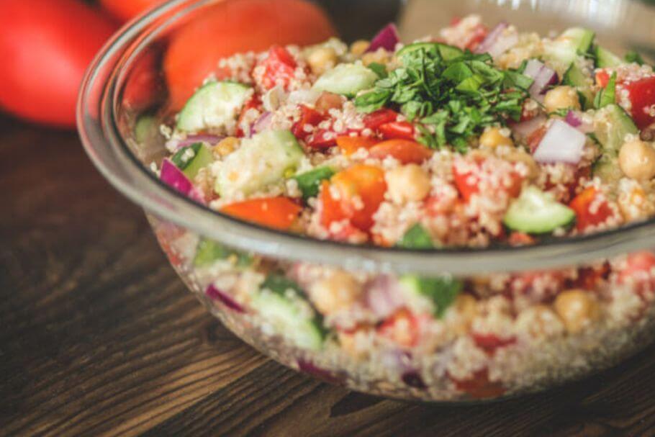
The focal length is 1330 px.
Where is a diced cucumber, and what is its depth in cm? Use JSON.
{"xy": [258, 163], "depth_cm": 38.1}
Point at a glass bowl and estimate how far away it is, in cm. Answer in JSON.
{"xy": [492, 284], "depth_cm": 34.6}
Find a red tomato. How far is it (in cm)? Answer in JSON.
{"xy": [239, 35], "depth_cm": 49.5}
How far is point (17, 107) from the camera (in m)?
0.560
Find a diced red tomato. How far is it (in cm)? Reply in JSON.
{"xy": [266, 212], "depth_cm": 36.9}
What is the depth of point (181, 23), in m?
0.462
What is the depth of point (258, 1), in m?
0.495
